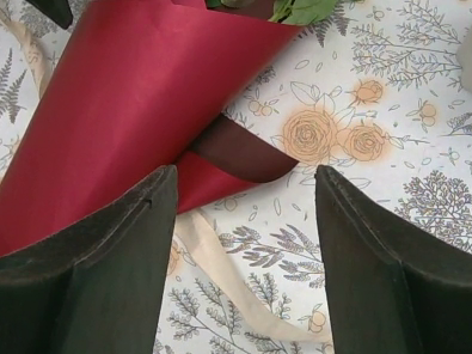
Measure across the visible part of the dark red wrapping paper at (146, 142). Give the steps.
Real size: about 16.5 cm
Endpoints: (44, 94), (243, 188)
Size in the image = sqrt((243 - 44)^2 + (188 - 94)^2) = 220 px
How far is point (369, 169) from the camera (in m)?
0.338
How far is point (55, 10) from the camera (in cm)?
30.3
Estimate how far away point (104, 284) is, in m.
0.077
